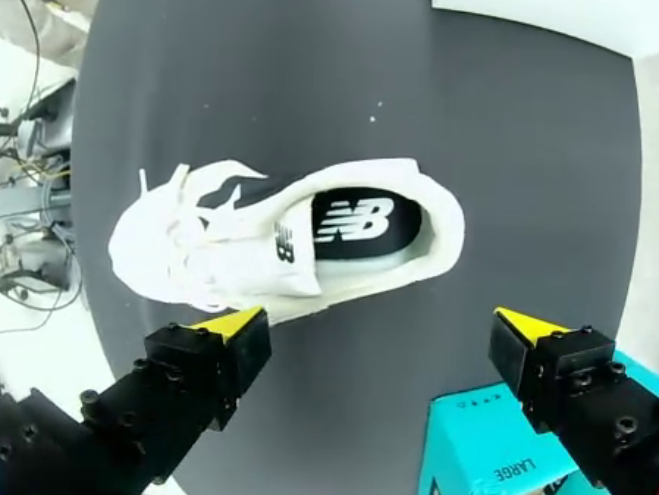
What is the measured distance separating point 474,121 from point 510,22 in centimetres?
12.3

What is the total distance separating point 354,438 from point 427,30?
445mm

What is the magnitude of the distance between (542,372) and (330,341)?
24.3cm

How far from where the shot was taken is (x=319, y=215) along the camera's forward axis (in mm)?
226

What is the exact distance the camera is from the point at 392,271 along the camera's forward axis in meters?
0.19

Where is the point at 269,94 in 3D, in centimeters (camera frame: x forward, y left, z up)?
(24.1, 5.6, 12.7)

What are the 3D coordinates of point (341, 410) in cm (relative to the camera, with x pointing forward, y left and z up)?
(31.4, -0.6, -18.2)

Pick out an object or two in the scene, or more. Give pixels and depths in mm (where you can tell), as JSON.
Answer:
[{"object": "teal box", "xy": [496, 473]}, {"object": "shoe", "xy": [284, 240], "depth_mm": 169}]

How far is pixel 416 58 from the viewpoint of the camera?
22.7 cm

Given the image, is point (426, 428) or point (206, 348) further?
point (426, 428)

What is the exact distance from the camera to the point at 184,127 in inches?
9.81

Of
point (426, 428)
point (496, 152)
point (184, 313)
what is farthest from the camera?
point (426, 428)

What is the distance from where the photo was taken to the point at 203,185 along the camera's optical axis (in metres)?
0.22

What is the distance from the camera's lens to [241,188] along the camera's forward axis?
207 millimetres

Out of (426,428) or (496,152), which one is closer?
(496,152)

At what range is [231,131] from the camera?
24.9 centimetres

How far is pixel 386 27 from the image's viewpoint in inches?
8.71

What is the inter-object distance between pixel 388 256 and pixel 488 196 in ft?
0.38
